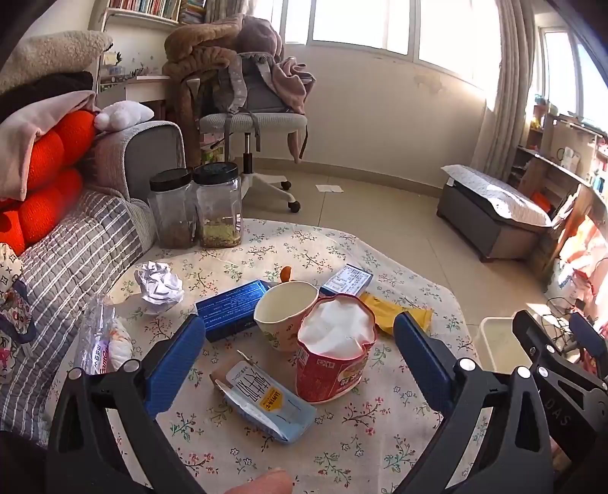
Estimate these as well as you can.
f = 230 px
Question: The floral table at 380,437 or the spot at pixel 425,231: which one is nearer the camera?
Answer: The floral table at 380,437.

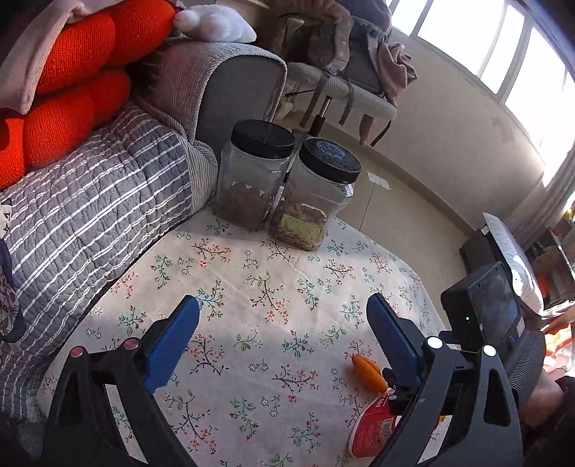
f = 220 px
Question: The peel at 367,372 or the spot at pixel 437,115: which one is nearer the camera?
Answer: The peel at 367,372.

